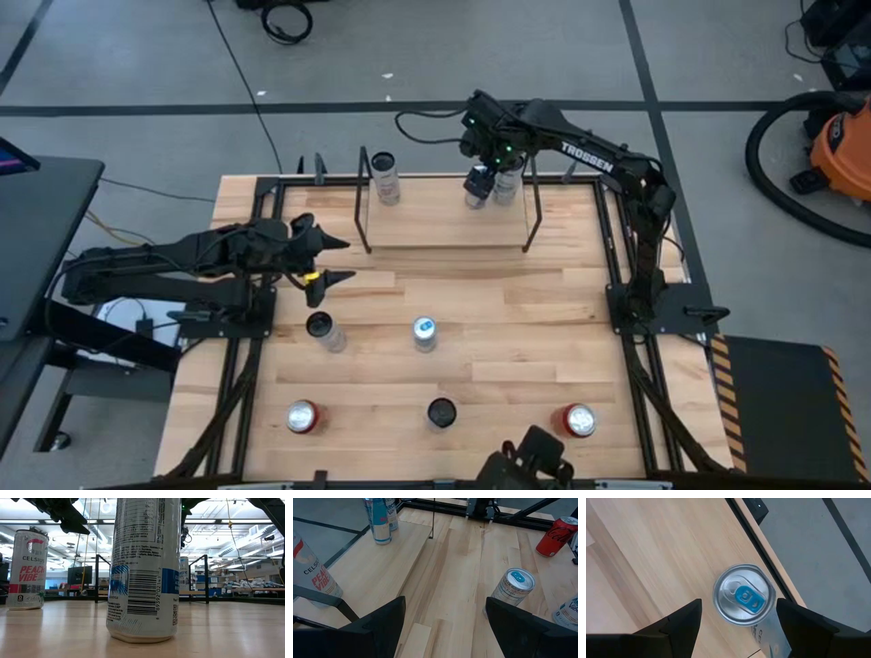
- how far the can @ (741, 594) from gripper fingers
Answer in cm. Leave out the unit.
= 0.9
